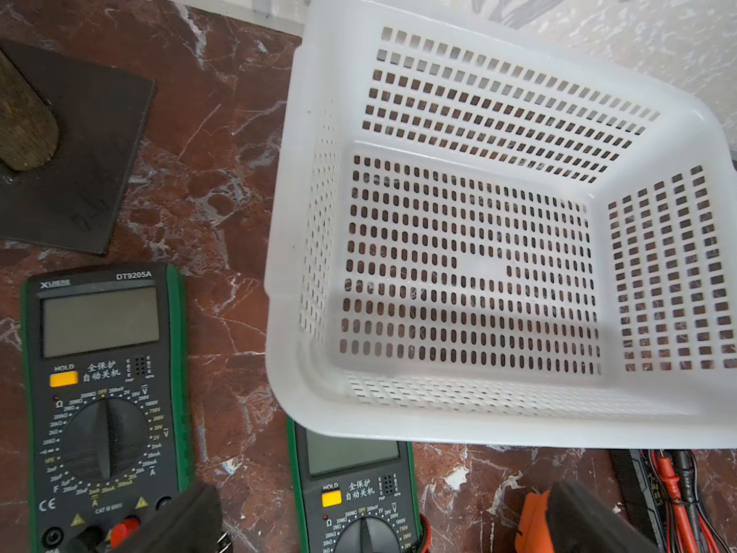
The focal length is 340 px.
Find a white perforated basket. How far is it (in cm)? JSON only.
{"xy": [515, 290], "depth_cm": 32.1}
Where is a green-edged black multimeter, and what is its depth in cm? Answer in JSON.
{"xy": [104, 322], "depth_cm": 21.8}
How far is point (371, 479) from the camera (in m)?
0.232
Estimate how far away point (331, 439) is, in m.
0.235
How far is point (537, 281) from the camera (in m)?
0.329
